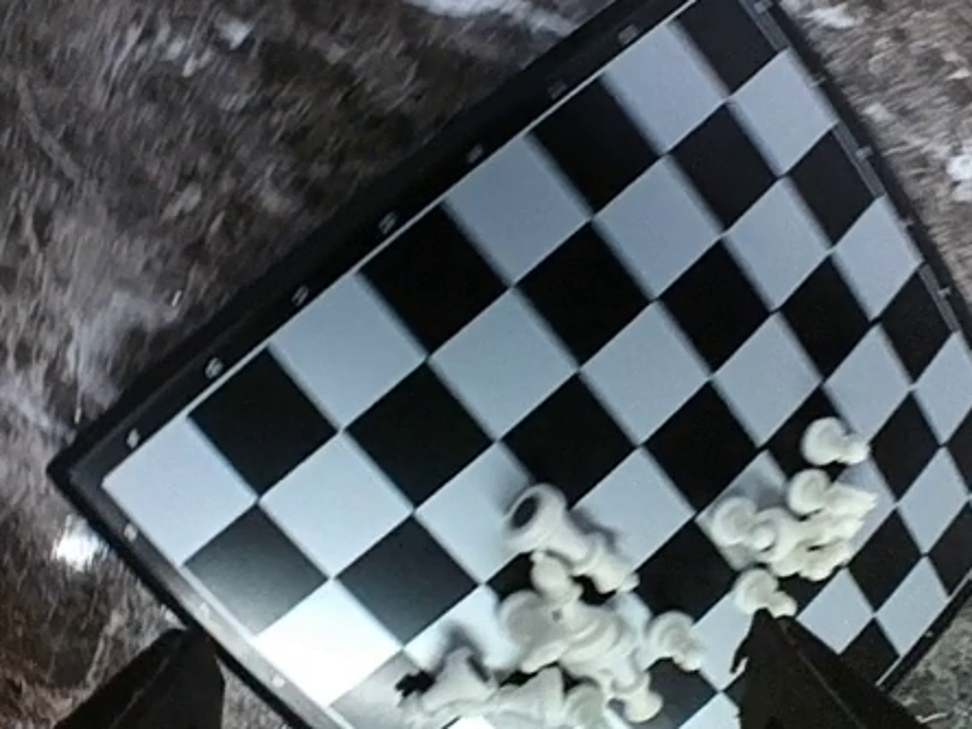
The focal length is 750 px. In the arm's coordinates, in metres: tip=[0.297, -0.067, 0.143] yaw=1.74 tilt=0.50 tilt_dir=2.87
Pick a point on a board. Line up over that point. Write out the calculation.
Board: pixel (505, 337)
Where the gripper would land: (386, 477)
Gap right in the picture ≈ 0.035 m
Gap up in the picture ≈ 0.040 m
Picture right, in the arm's axes = (cos(yaw), sin(yaw)) = (cos(1.74), sin(1.74)) = (-0.168, 0.986)
Picture up, in the arm's axes = (-sin(yaw), cos(yaw)) = (-0.986, -0.168)
Move = gap right · picture right + gap up · picture up = 0.035 · (-0.168, 0.986) + 0.040 · (-0.986, -0.168) = (-0.045, 0.028) m
Goal = tip + move = (0.297, -0.067) + (-0.045, 0.028) = (0.252, -0.039) m
Distance to move = √((-0.045)² + 0.028²) = 0.053 m
Lined up before moving (within 0.02 m)? 0.053 ≥ 0.02, so no
